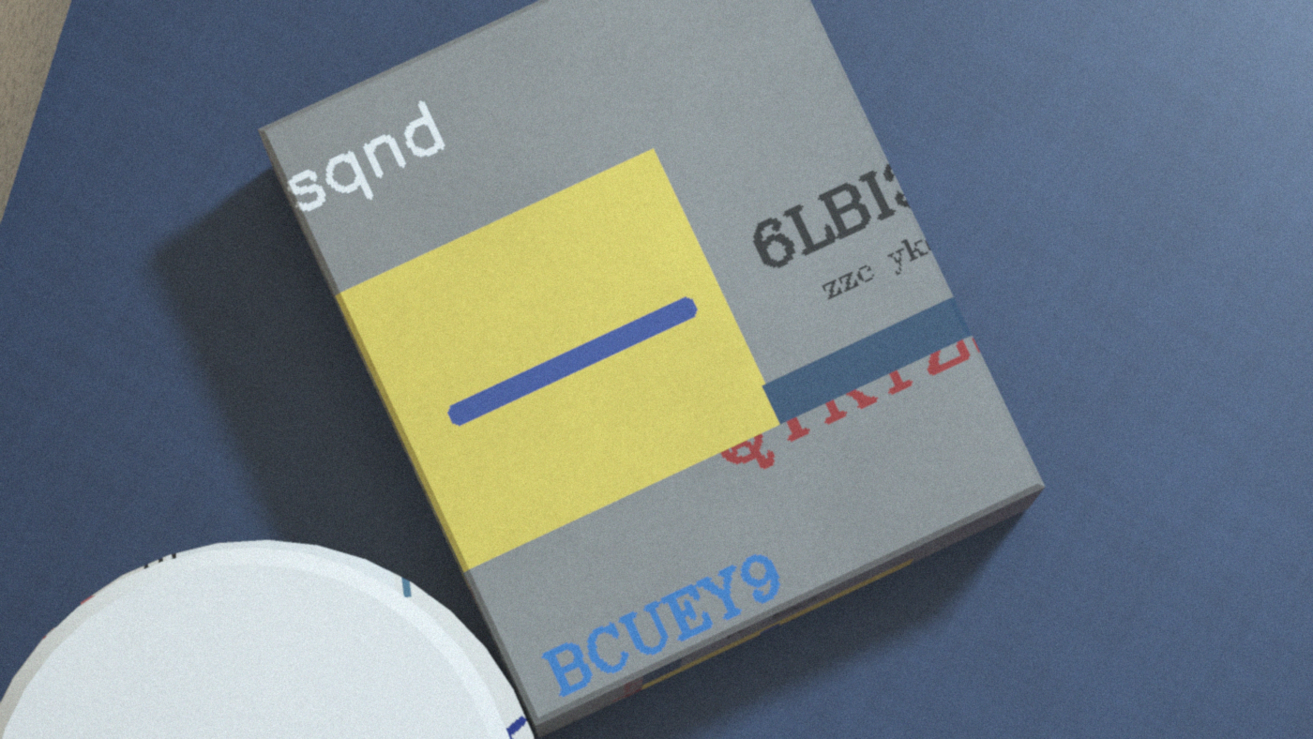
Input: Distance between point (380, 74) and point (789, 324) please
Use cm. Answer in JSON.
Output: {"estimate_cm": 6.4}
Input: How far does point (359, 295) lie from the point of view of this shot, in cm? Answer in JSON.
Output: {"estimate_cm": 64.3}
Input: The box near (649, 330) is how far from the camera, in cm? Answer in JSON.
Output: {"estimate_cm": 64.3}
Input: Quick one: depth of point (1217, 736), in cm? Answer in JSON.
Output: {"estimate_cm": 66.4}
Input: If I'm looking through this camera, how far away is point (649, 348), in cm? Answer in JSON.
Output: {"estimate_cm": 64.3}
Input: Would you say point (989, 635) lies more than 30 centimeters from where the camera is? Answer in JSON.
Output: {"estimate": true}
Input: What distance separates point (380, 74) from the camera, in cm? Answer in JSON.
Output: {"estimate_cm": 64.8}
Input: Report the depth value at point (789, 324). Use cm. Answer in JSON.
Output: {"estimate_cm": 64.3}
